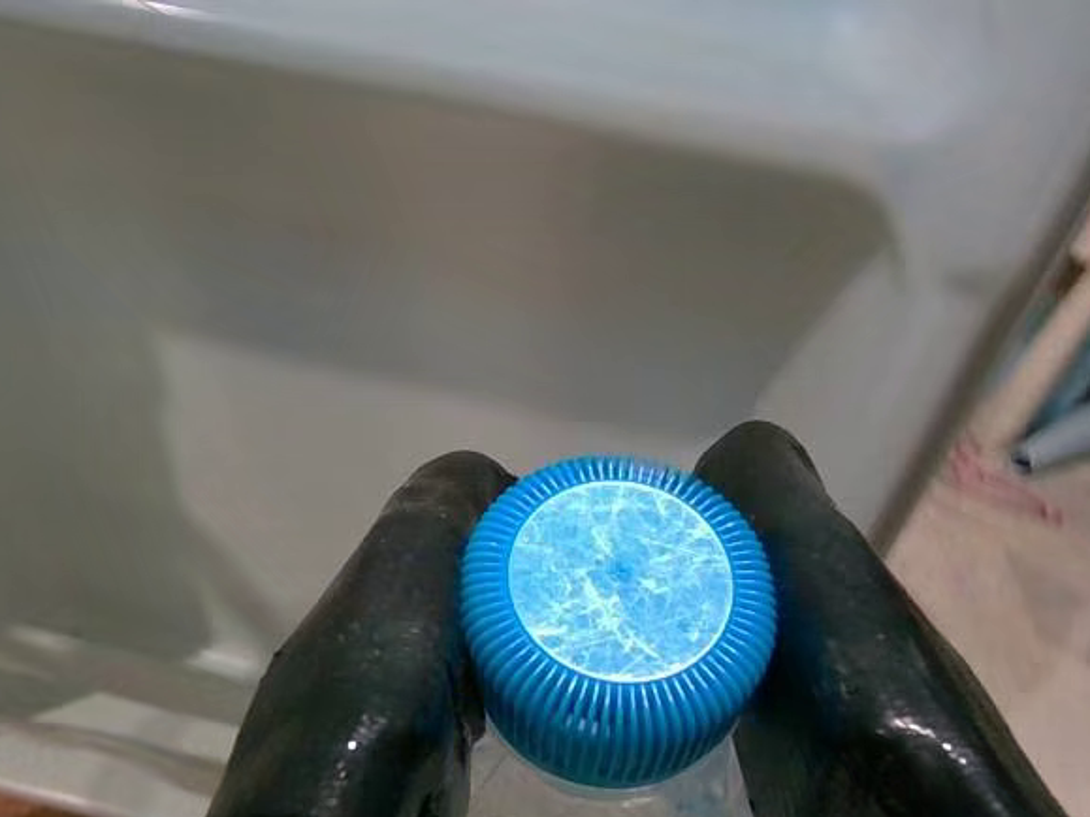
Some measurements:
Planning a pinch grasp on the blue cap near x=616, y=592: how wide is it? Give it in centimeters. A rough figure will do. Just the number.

3

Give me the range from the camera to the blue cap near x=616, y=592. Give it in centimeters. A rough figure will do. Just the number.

7

